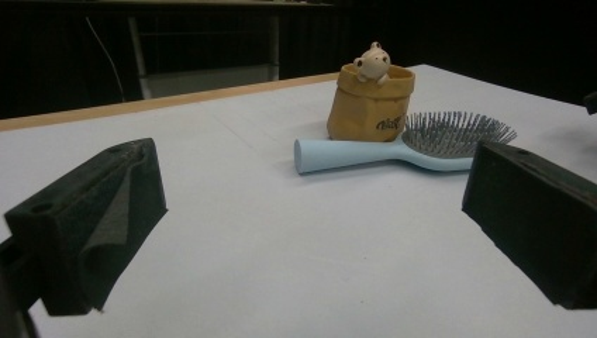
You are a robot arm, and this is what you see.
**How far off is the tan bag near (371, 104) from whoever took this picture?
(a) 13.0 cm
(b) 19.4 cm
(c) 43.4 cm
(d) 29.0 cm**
(d) 29.0 cm

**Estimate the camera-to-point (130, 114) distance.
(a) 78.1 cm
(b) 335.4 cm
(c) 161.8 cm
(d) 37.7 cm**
(d) 37.7 cm

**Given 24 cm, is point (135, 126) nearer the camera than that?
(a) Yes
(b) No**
(b) No

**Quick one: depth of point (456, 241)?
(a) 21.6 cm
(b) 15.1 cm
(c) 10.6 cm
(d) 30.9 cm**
(a) 21.6 cm

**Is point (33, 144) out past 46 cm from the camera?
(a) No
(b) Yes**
(a) No

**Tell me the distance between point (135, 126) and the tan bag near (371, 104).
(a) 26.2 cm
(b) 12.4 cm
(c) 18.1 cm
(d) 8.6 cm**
(a) 26.2 cm

